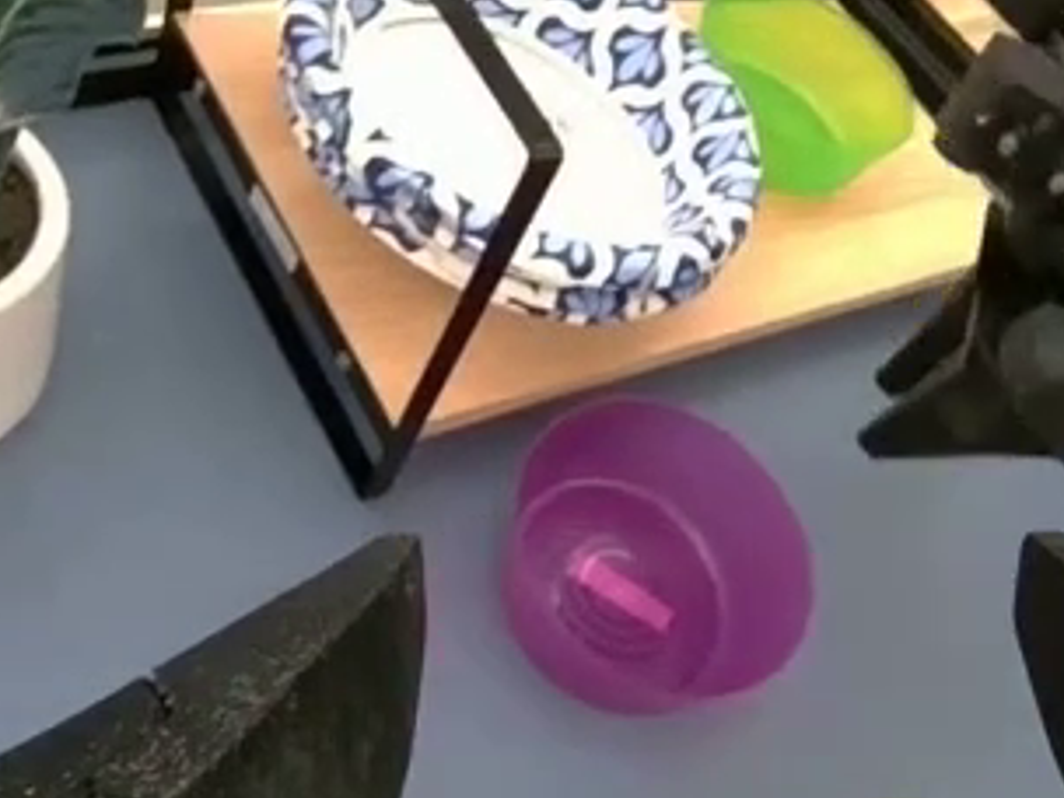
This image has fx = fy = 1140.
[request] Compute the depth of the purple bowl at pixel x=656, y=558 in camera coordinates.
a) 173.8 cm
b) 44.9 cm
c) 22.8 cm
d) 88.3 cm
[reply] b
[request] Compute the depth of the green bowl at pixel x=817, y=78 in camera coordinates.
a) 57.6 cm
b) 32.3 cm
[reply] a
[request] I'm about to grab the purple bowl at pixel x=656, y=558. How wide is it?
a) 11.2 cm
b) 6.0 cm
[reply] a
